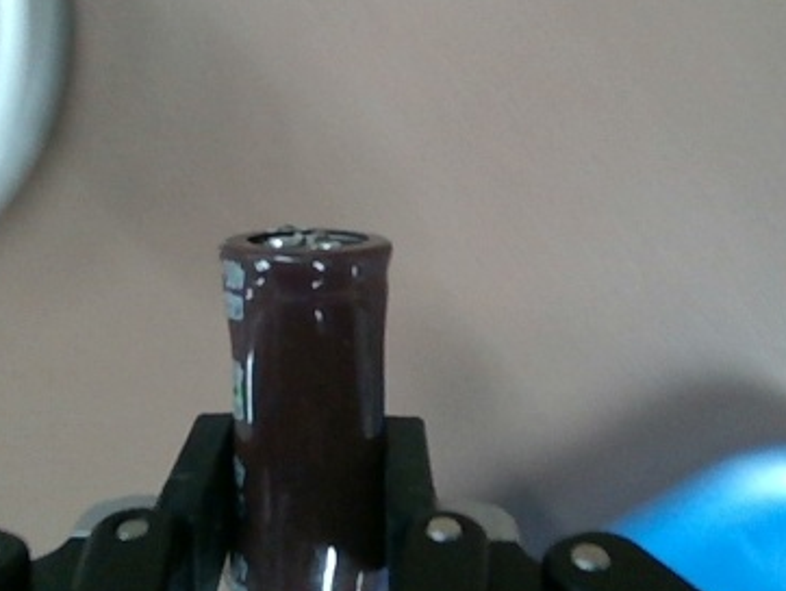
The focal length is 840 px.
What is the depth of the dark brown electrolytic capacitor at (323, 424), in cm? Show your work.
Real size ≈ 2.5 cm
Edge pixels: (235, 424), (385, 424)
Size in the image = 385 - 235 = 150 px
Depth = focal length · real size / size in the image = 840 · 2.5 / 150 = 14.0 cm
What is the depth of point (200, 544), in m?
0.129
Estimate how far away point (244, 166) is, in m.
0.247
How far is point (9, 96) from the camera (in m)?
0.228
